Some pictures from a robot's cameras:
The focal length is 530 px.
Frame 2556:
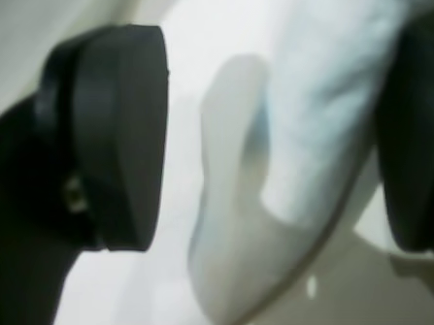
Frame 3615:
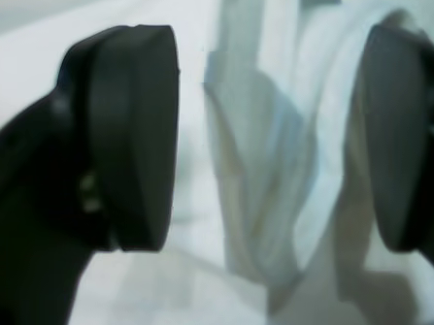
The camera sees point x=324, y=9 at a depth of 18 cm.
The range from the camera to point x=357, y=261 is 17 cm.
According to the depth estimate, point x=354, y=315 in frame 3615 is 18 cm from the camera.
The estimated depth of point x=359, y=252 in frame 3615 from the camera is 17 cm.
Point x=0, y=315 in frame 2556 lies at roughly 8 cm from the camera.
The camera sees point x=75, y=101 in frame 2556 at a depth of 8 cm.
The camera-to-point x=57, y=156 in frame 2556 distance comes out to 9 cm.
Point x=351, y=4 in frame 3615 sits 17 cm from the camera.
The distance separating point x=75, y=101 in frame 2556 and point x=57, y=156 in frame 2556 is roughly 1 cm.
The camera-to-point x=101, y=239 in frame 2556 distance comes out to 10 cm.
